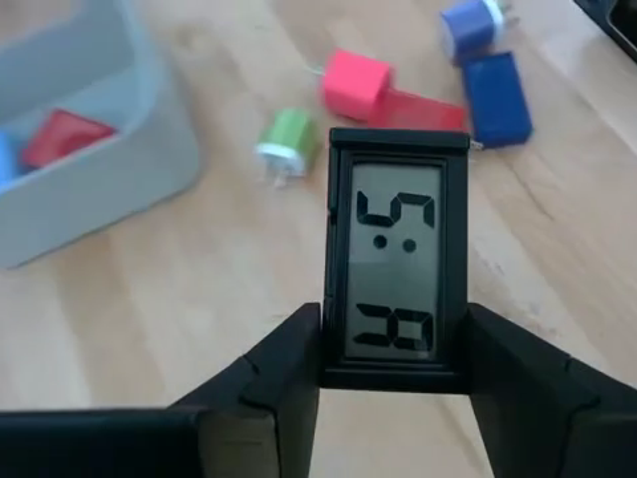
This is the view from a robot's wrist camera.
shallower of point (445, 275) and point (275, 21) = point (445, 275)
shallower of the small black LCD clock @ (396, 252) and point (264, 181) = small black LCD clock @ (396, 252)
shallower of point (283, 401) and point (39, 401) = point (283, 401)
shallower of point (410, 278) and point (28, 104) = point (410, 278)
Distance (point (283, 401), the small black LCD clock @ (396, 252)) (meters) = 0.05
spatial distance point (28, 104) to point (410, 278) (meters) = 0.36
